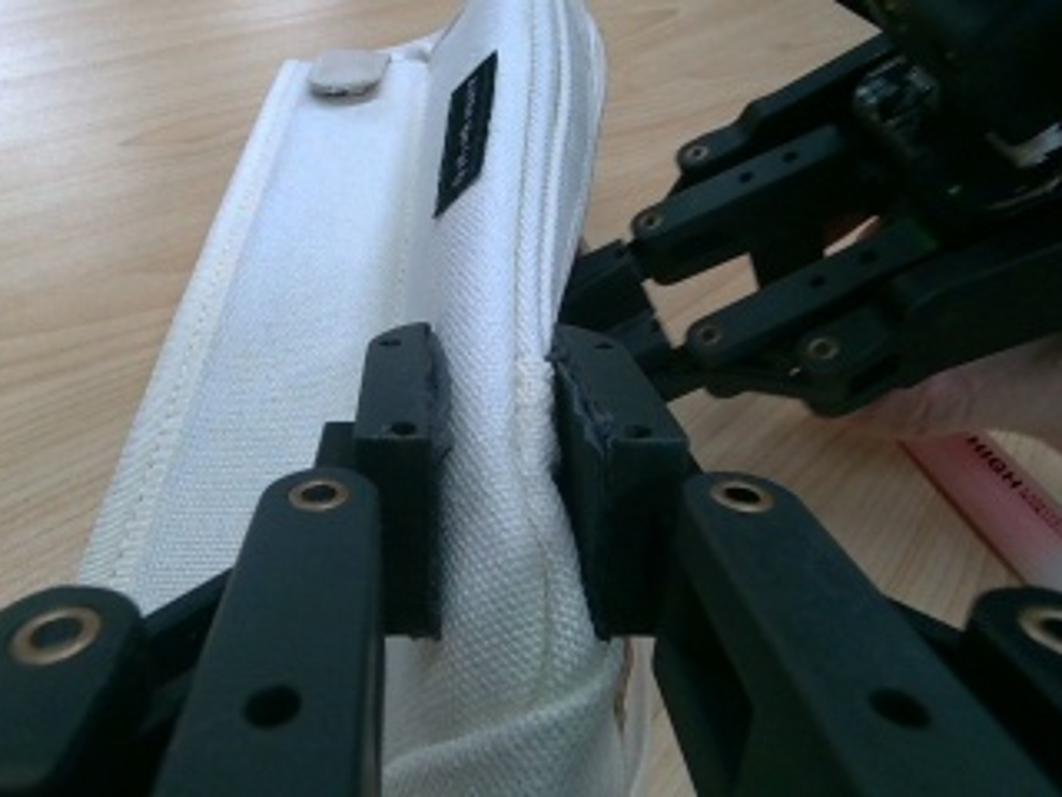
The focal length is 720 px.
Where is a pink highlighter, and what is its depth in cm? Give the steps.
Pixel: (1013, 513)
Edge pixels: (990, 550), (1045, 493)
Apparent span = √((1045 - 990)² + (550 - 493)²) = 79 px
Real span ≈ 2.5 cm
Depth = focal length × real span / apparent span = 720 × 2.5 / 79 = 22.8 cm
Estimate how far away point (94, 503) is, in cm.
16.5
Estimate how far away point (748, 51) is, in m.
0.397
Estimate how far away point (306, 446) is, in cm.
17.5
